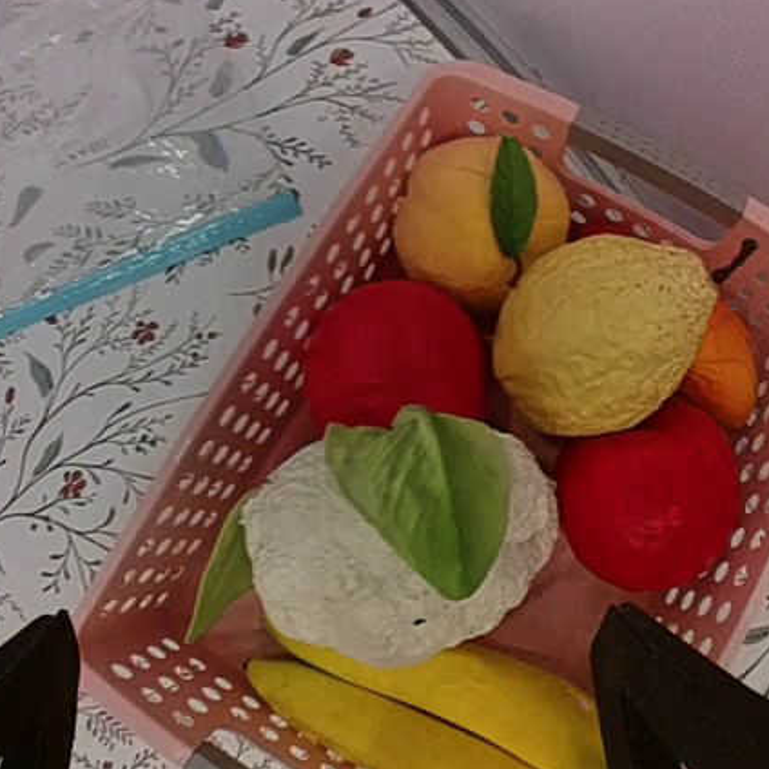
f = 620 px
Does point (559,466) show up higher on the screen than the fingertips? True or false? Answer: True.
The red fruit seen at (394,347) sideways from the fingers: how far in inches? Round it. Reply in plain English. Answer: About 1 inch right, I think.
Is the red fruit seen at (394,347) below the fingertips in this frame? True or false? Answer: False.
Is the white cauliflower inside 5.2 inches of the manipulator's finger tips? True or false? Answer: true
